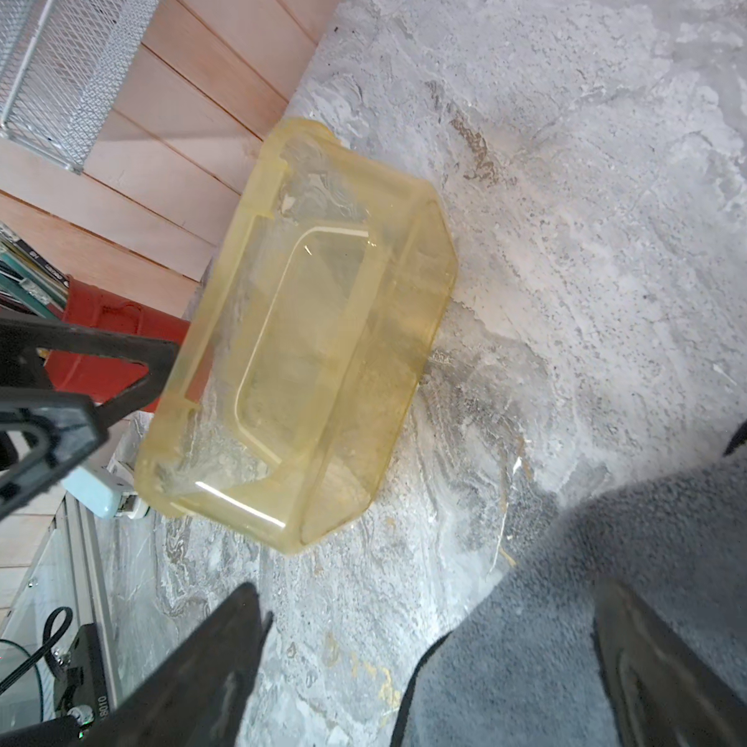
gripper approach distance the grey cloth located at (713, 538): 2.1 cm
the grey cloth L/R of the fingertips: Right
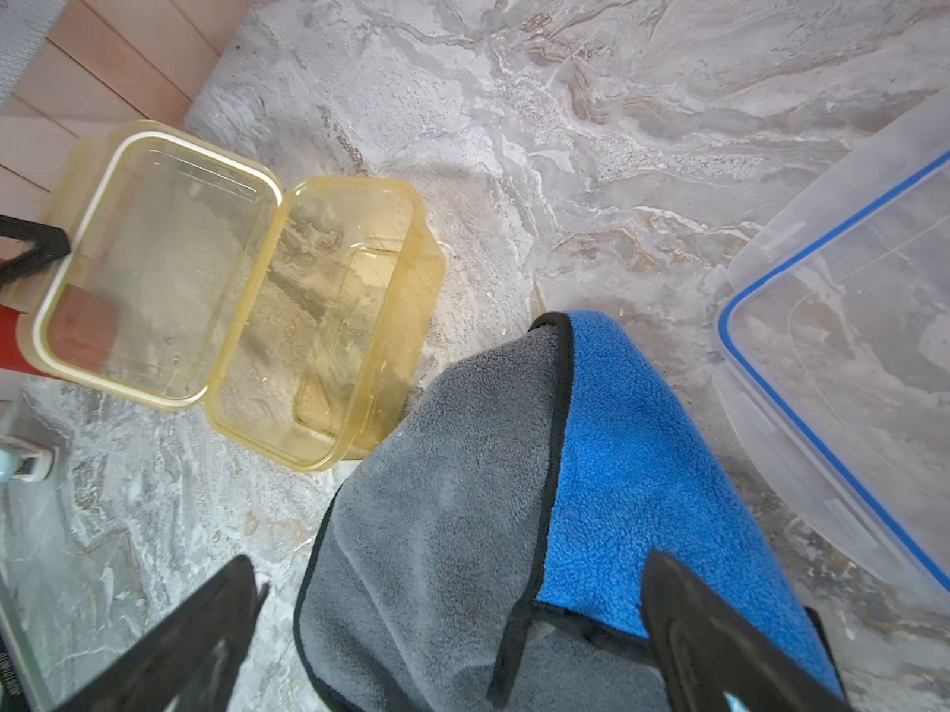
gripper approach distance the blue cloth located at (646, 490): 6.3 cm
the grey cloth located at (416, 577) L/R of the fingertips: Left
